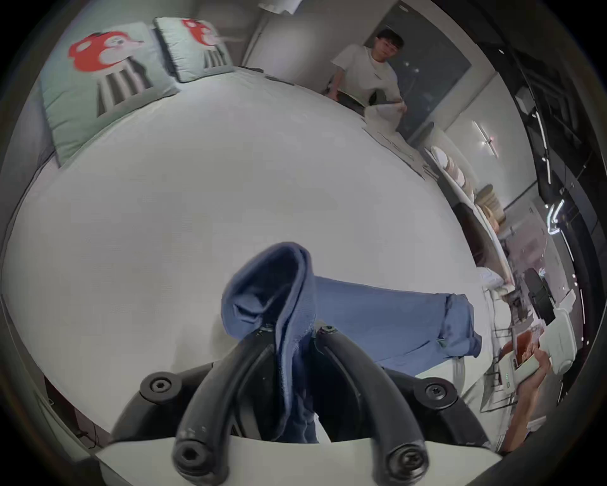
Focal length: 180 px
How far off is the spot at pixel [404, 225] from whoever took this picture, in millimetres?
397mm
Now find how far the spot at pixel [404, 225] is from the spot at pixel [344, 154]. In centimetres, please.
24.5cm
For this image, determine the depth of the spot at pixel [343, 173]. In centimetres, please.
38.8cm
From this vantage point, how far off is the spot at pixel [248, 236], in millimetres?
215mm
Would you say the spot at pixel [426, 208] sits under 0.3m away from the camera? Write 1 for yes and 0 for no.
0
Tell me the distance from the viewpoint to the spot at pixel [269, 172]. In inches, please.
11.3in
